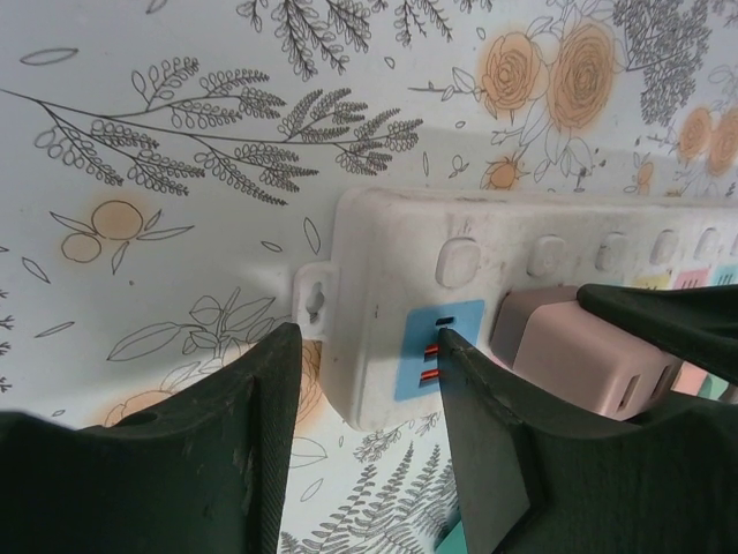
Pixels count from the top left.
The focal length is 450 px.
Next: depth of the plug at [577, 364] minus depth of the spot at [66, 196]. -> Around 1.0 inches
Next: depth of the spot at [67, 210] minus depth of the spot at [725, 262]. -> Around -5.4 inches
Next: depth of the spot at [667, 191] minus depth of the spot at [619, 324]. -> Around 4.3 inches
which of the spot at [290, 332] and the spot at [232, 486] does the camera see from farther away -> The spot at [290, 332]
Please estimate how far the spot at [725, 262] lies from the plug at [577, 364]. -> Around 7.2 inches
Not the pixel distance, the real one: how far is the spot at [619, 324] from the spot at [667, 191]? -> Around 6.0 inches
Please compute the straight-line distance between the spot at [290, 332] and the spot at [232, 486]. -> Around 2.4 inches
